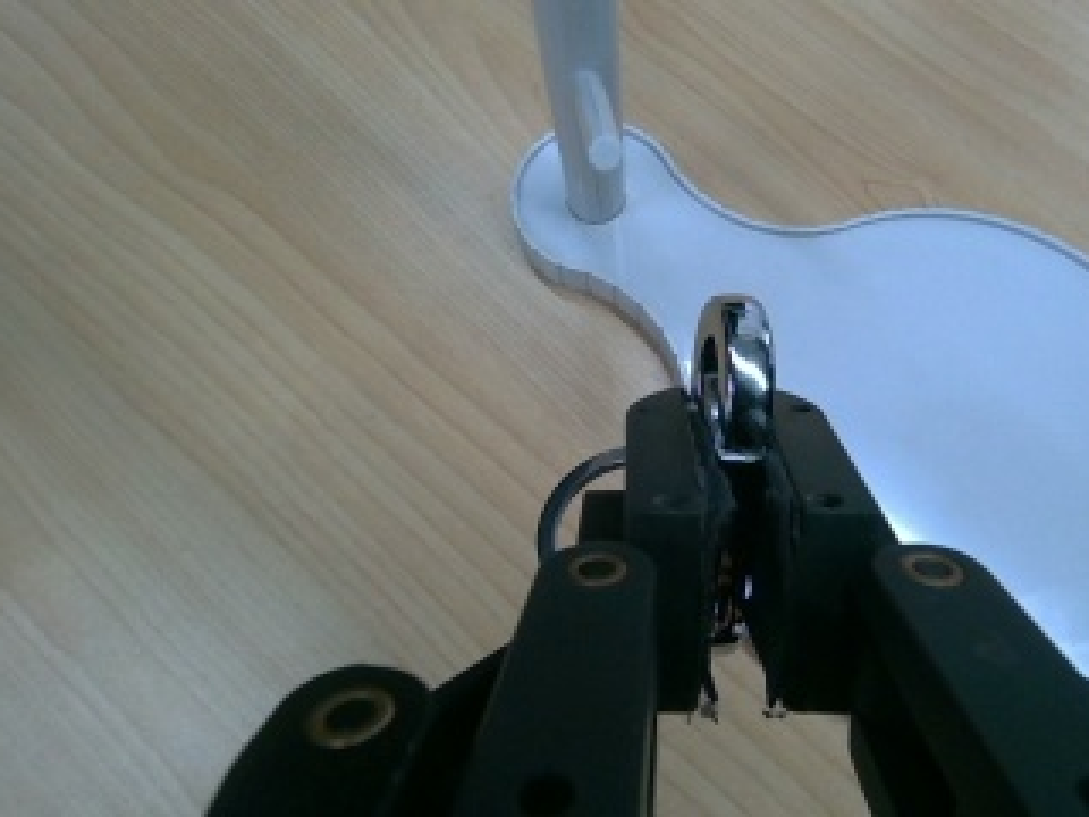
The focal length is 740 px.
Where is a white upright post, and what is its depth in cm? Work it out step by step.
Position in the image: (576, 103)
Opposite edges: (553, 112), (621, 110)
Apparent size = √((621 − 553)² + (112 − 110)²) = 68 px
Physical size ≈ 1.8 cm
Depth = focal length × physical size / apparent size = 740 × 1.8 / 68 = 19.6 cm
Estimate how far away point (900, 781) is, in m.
0.066
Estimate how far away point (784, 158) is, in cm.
27.2
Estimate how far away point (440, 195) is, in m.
0.266
